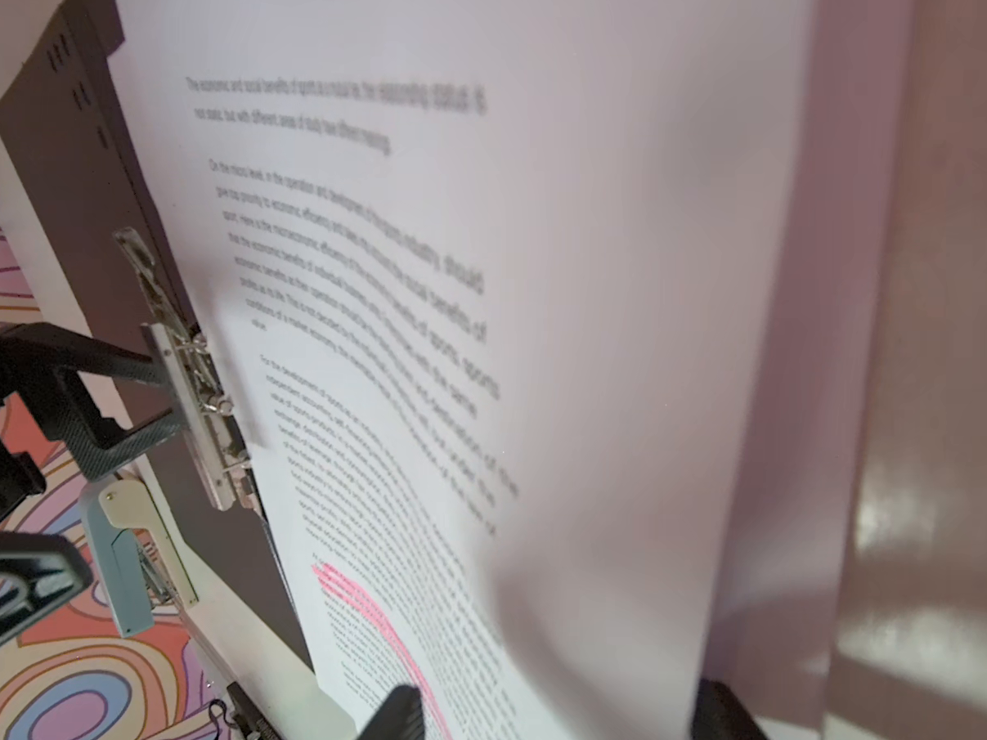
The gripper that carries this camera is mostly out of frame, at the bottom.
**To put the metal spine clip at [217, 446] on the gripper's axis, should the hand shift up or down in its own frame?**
It's down.

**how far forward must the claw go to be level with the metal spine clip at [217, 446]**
I'd say 12.3 centimetres.

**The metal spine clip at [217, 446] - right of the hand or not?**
No

